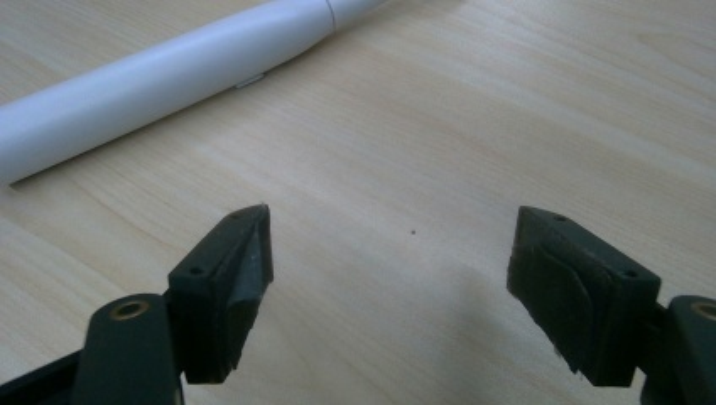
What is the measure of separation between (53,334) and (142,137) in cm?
8.0

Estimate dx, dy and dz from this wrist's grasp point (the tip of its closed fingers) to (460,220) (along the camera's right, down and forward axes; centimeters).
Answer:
(2.9, 0.0, 2.1)

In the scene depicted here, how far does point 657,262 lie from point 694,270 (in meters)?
0.011

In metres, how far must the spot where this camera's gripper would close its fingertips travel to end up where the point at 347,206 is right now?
0.028

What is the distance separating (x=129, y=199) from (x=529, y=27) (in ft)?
0.606

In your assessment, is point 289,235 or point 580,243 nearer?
point 580,243

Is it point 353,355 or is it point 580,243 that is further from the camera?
point 353,355

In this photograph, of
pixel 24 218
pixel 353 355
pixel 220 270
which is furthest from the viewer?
pixel 24 218

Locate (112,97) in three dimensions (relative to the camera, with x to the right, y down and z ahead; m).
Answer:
(-0.096, -0.041, 0.143)

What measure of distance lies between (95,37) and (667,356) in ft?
0.790

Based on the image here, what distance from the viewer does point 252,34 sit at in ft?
0.493

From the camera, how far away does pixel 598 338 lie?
0.221 ft

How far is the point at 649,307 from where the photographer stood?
64 millimetres

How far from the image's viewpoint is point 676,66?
152 mm

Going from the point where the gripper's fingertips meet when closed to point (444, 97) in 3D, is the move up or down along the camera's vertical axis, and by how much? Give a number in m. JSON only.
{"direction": "up", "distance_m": 0.051}

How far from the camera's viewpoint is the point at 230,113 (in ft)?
0.513

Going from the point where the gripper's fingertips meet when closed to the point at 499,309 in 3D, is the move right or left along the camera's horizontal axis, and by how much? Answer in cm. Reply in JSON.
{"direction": "right", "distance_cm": 3.8}

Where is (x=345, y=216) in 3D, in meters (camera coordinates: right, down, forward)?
(-0.004, 0.005, 0.136)

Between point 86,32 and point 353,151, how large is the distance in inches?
5.97

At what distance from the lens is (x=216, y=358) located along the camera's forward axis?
0.067 meters

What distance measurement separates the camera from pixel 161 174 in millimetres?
148

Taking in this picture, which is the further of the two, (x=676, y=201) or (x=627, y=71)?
(x=627, y=71)

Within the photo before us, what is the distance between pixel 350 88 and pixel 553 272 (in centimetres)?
11.0

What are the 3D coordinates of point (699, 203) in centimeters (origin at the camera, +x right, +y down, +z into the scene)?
(12.3, 0.0, 13.0)

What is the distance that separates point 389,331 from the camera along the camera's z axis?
122 millimetres

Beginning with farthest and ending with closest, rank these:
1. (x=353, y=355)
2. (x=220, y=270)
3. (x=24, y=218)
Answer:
(x=24, y=218), (x=353, y=355), (x=220, y=270)

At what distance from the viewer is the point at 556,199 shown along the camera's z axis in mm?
134
